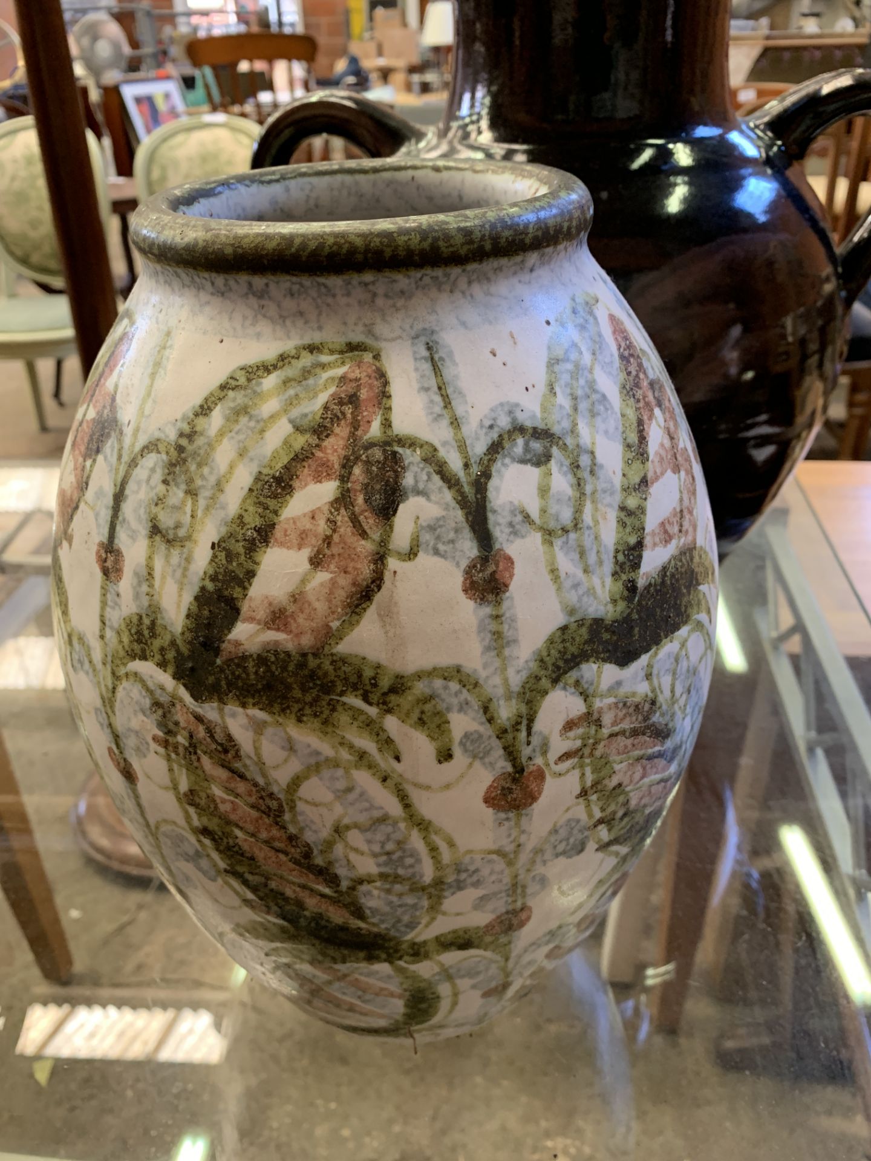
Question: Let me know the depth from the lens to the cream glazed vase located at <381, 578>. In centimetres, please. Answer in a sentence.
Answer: The camera is 46.9 centimeters from the cream glazed vase located at <381, 578>.

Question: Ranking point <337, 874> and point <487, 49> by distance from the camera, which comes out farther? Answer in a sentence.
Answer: Point <487, 49> is further away.

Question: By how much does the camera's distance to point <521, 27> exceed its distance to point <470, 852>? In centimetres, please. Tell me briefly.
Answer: About 16.4 centimeters further away.

